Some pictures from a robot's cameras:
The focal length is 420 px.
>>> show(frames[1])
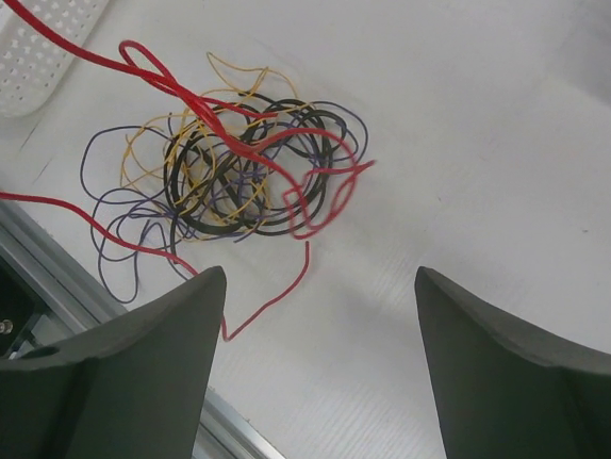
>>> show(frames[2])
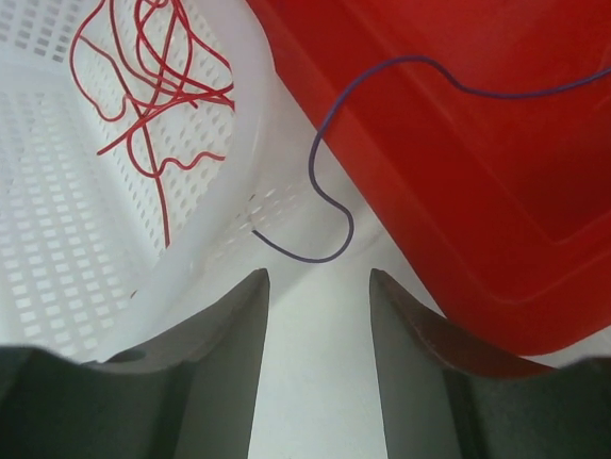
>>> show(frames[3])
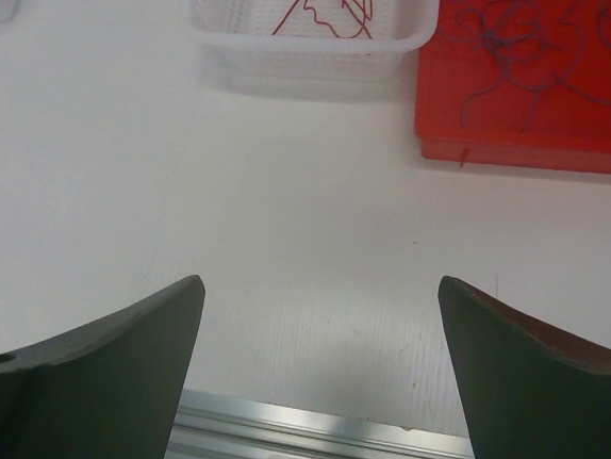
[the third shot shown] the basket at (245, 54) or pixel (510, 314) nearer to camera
pixel (510, 314)
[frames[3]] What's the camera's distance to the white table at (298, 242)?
45.2 cm
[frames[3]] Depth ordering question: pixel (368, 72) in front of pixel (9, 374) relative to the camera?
no
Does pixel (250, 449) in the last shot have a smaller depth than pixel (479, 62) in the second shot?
no
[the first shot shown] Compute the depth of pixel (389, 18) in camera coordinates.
34.5 cm
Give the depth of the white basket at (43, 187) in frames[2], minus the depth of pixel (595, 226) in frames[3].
-8.5 cm
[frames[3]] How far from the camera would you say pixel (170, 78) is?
53.8 cm
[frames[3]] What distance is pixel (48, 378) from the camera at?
6.8 cm
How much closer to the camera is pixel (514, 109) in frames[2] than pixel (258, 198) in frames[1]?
18.5 cm
